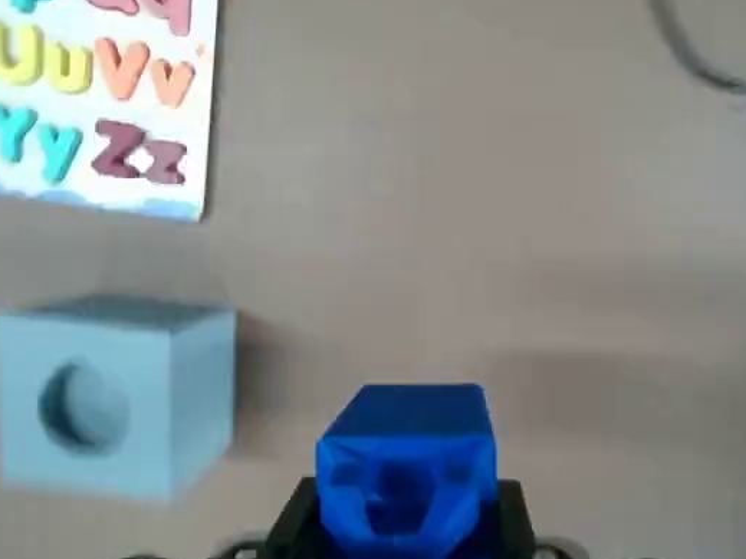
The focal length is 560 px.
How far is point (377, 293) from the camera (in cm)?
34.7
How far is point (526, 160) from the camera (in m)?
0.329
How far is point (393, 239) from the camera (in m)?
0.341
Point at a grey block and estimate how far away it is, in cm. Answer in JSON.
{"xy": [111, 395], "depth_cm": 29.2}
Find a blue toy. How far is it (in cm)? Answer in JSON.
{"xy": [406, 503], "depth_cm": 13.5}
